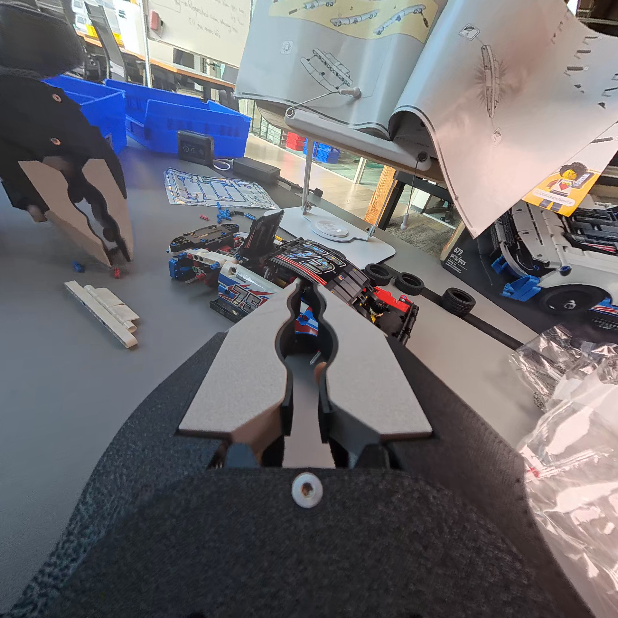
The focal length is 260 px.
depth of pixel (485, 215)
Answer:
Around 12.9 inches.
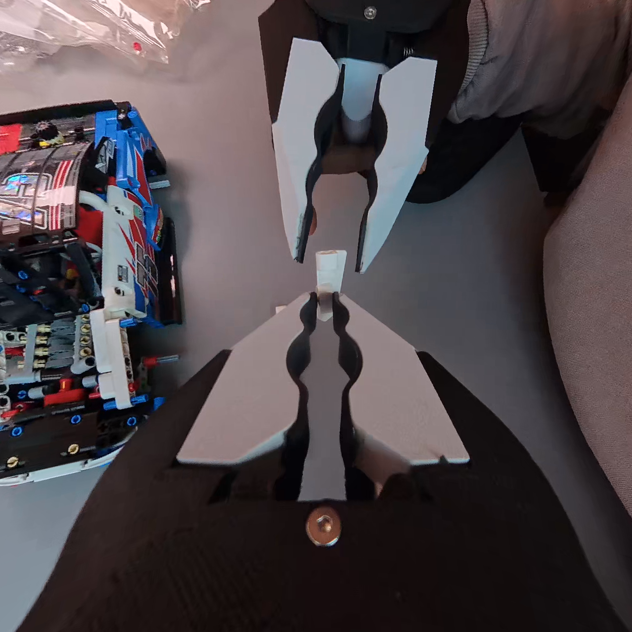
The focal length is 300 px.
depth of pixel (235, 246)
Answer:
Around 10.0 inches.
